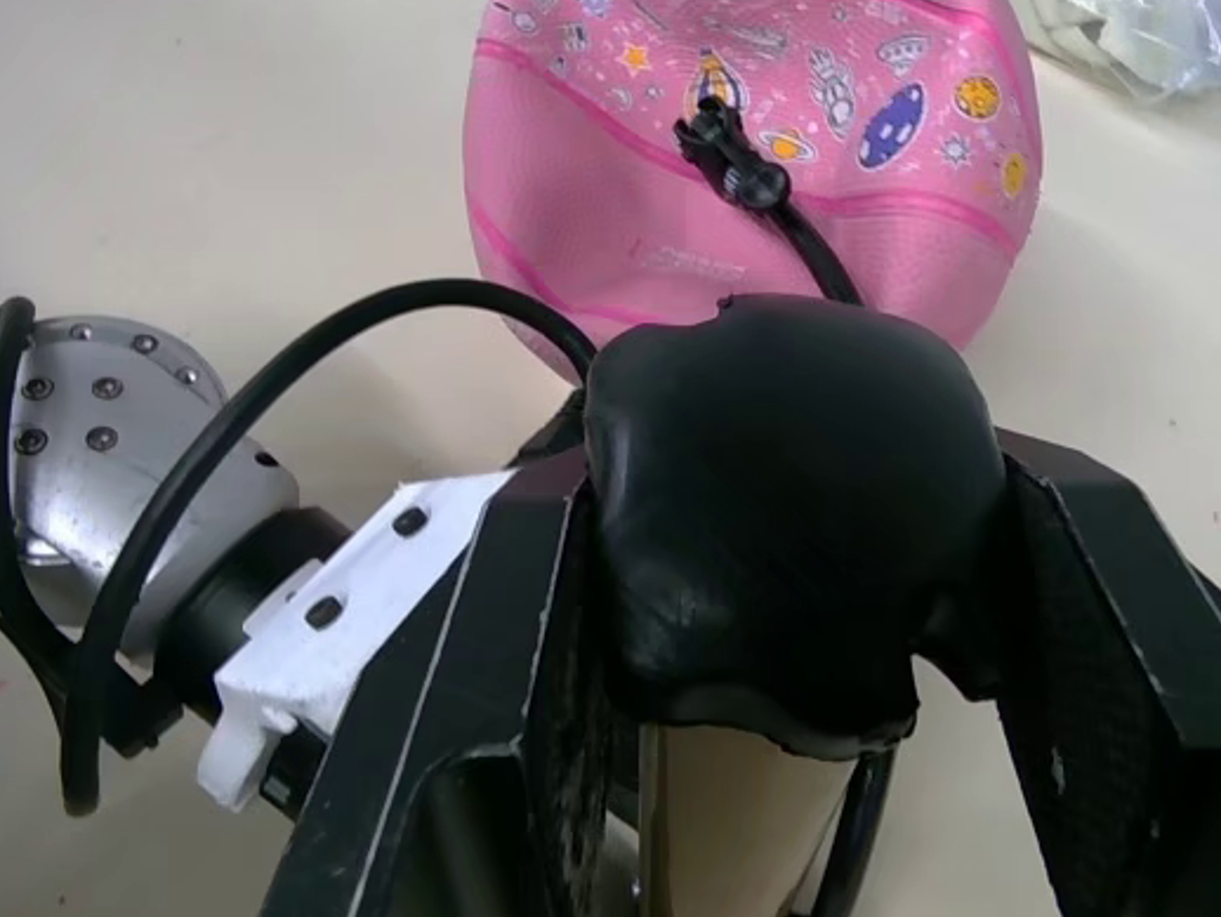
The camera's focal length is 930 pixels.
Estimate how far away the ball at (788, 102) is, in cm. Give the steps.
Real span ≈ 15.6 cm
Endpoints: (468, 96), (1038, 107)
Span in the image = √((1038 - 468)² + (107 - 96)²) = 570 px
Depth = focal length × real span / span in the image = 930 × 15.6 / 570 = 25.5 cm
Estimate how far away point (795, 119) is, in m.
0.262
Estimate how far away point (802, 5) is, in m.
0.251
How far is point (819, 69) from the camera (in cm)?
25.7
